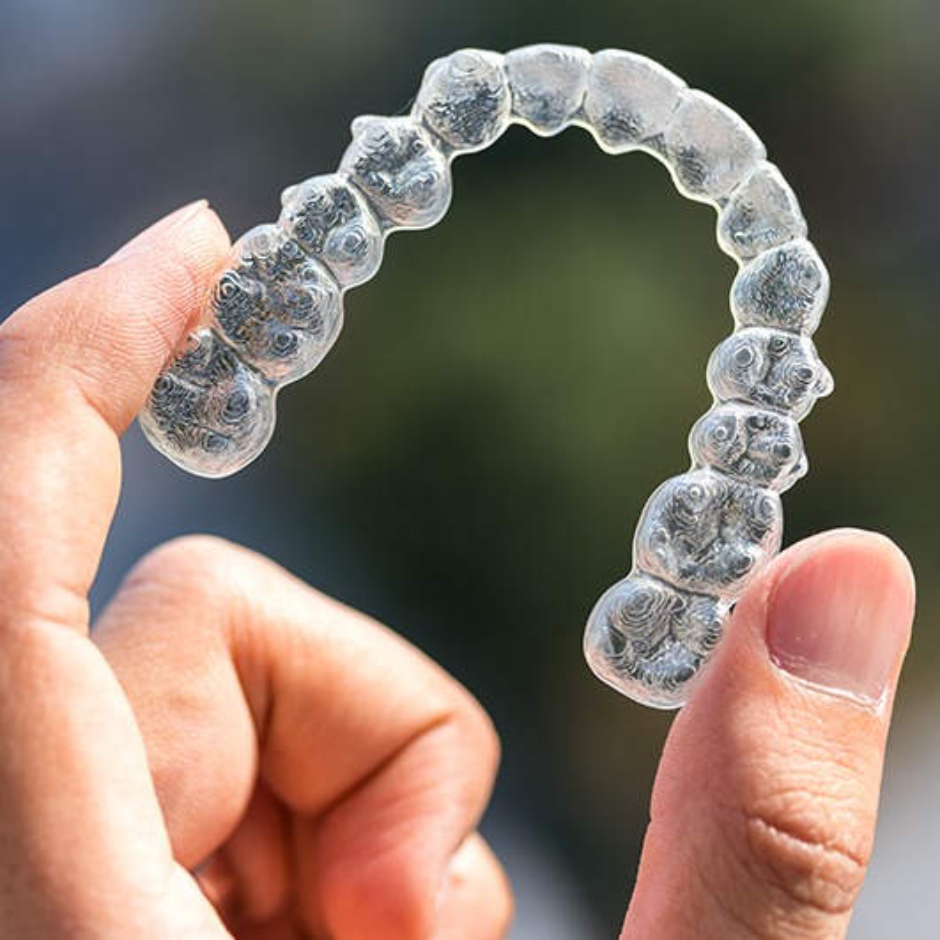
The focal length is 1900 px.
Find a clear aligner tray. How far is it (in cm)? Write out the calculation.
Pixel: (416, 193)
Endpoints: (284, 204), (799, 443)
Span in the image = √((799 − 284)² + (443 − 204)²) = 568 px
Actual span ≈ 5.2 cm
Depth = focal length × actual span ÷ span in the image = 1900 × 5.2 ÷ 568 = 17.4 cm
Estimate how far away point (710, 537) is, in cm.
16.8
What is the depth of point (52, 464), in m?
0.151
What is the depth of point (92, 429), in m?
0.157
